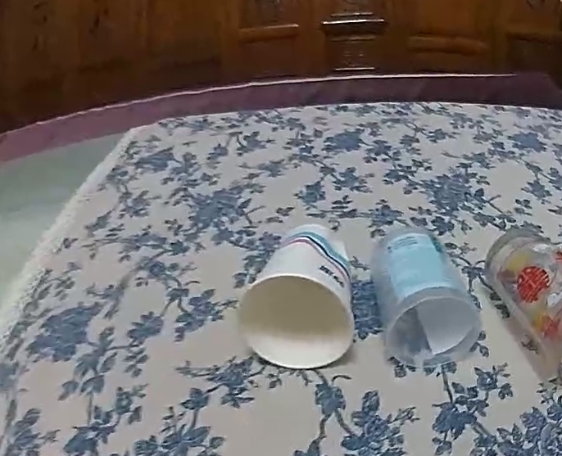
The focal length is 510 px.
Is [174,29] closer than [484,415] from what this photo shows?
No

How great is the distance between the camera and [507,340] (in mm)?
305

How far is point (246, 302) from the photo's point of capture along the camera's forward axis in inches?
11.63

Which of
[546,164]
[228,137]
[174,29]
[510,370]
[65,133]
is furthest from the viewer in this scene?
[174,29]

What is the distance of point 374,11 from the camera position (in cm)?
126.3

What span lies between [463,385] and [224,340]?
0.535 feet

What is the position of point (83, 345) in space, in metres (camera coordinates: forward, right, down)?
(0.361, -0.155, 0.080)

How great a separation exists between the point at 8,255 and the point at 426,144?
49.9cm

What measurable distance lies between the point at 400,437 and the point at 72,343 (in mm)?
257

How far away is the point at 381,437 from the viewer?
0.257 meters

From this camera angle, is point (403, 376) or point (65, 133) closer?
point (403, 376)

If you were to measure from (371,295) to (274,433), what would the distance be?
0.435 ft

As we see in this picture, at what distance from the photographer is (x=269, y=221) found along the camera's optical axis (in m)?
0.469

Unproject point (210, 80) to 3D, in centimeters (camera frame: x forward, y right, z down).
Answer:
(137.3, -20.9, -41.8)

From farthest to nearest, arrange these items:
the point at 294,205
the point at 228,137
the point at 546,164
the point at 228,137
the point at 546,164
the point at 294,205

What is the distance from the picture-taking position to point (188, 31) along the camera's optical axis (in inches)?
52.85

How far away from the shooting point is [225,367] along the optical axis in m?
0.320

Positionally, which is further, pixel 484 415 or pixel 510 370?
pixel 510 370

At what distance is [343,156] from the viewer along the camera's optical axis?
0.572 meters

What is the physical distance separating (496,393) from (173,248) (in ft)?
0.987

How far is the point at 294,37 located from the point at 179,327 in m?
1.124

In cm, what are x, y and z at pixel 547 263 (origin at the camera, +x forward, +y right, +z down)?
(28.3, 16.5, 1.7)

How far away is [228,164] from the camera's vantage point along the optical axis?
588 millimetres
